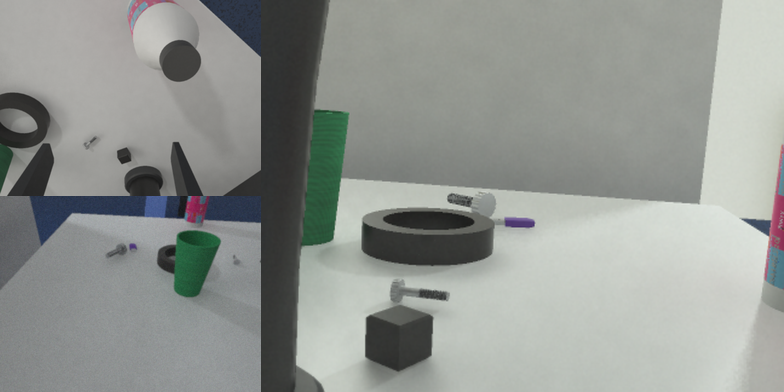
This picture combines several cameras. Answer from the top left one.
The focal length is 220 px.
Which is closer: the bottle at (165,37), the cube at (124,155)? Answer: The bottle is closer.
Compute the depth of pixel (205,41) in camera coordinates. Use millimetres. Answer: Maybe 353 mm.
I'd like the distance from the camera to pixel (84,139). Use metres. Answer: Roughly 0.448 m from the viewpoint.
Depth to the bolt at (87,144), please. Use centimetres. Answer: 44.3 cm.
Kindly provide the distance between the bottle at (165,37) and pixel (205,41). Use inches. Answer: That's roughly 7.8 in.
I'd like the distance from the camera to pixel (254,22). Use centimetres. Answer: Somewhere near 106.9 cm.
